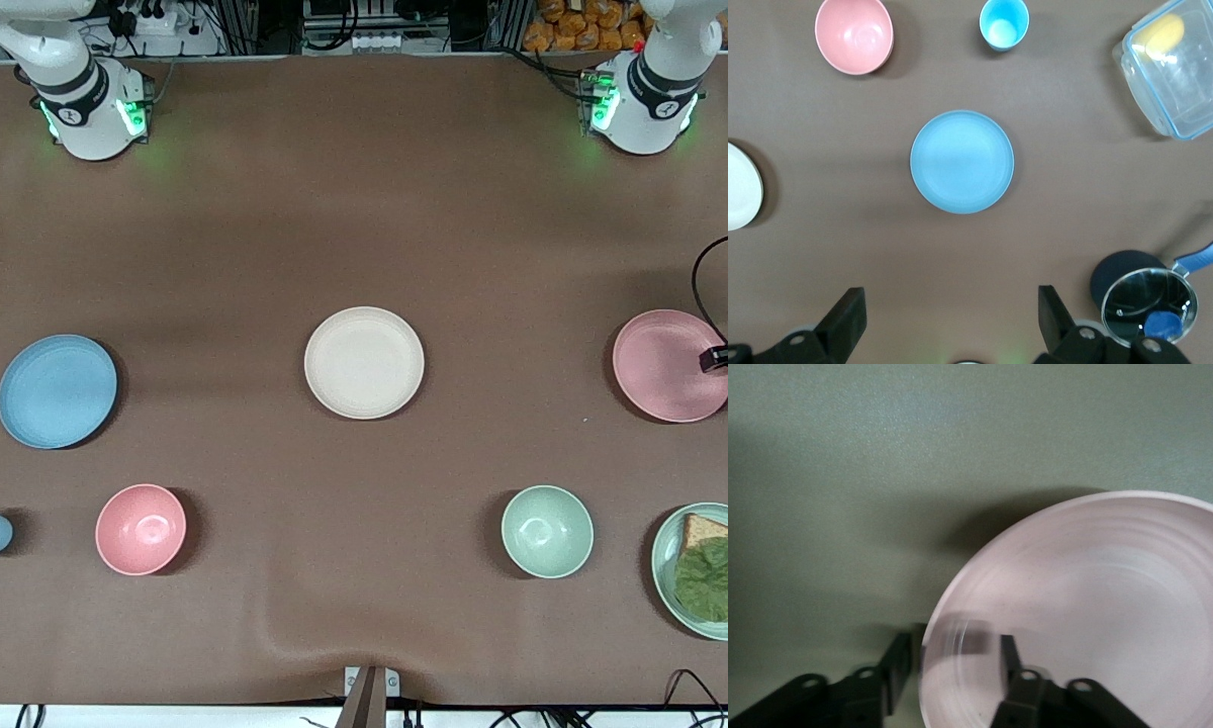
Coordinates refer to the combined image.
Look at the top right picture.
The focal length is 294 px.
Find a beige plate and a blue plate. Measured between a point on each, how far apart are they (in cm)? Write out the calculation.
Beige plate: pixel (739, 186), depth ≈ 60.4 cm
Blue plate: pixel (962, 161), depth ≈ 58.2 cm
Difference in the image plane ≈ 46.7 cm
Depth difference = 60.4 - 58.2 = 2.2 cm
Straight-line distance = √(difference in the image plane² + depth difference²) = √(46.7² + 2.2²) = 46.8 cm
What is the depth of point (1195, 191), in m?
0.57
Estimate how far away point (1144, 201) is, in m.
0.58
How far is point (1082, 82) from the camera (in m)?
0.54
